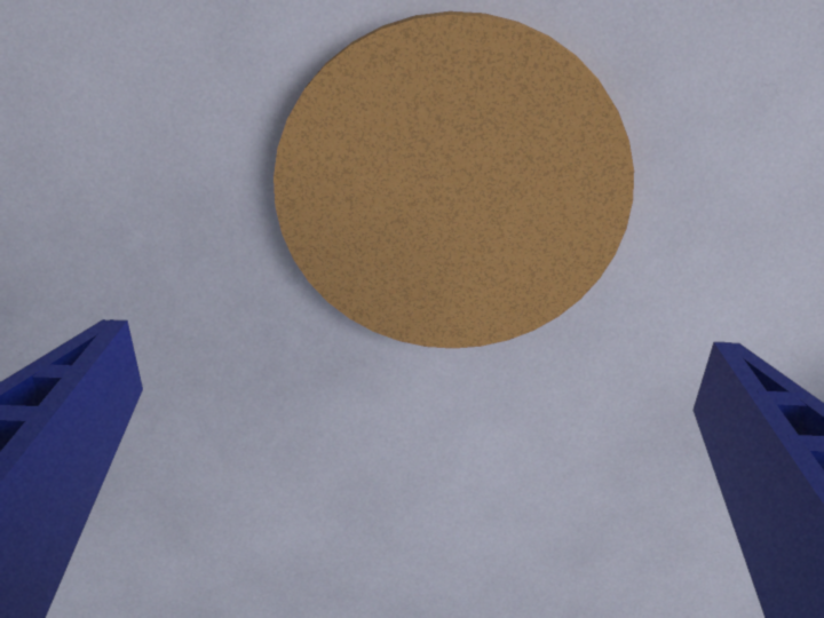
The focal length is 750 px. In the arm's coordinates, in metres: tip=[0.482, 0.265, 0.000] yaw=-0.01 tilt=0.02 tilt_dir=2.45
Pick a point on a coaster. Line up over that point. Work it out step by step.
Coaster: pixel (453, 180)
Going straight down, the gripper lands at: (427, 219)
Error right in the image ≈ 0.007 m
Error up in the image ≈ 0.011 m
Image right, in the arm's axes = (cos(yaw), sin(yaw)) = (cos(-0.01), sin(-0.01)) = (1.000, -0.010)
Image up, in the arm's axes = (-sin(yaw), cos(yaw)) = (0.010, 1.000)
Move = error right · image right + error up · image up = 0.007 · (1.000, -0.010) + 0.011 · (0.010, 1.000) = (0.007, 0.011) m
New position = tip + move = (0.482, 0.265) + (0.007, 0.011) = (0.489, 0.276) m
Length of the move = √(0.007² + 0.011²) = 0.013 m
Lined up before the move (within 0.02 m)? 0.013 < 0.02, so yes
